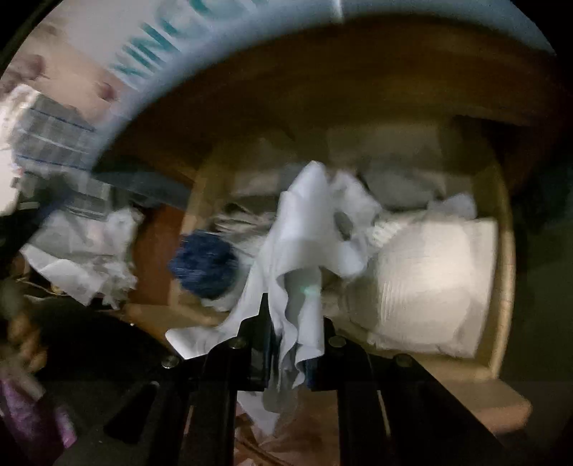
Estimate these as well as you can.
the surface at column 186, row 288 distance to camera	22.3 centimetres
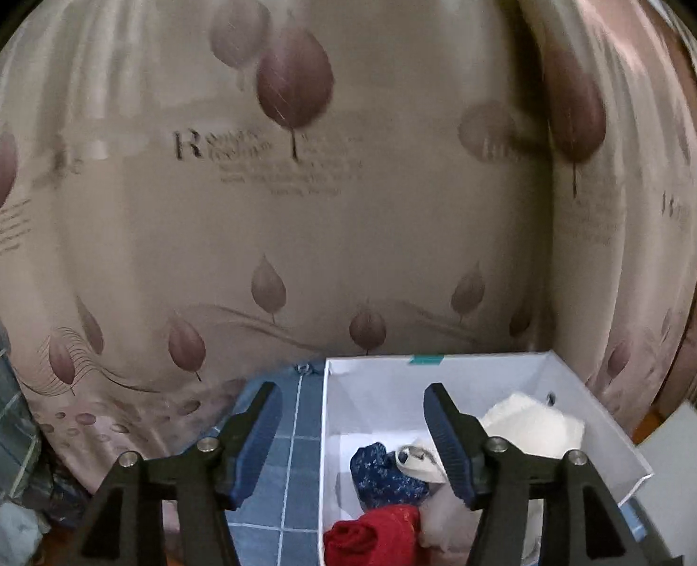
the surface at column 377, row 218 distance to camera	35.5 centimetres
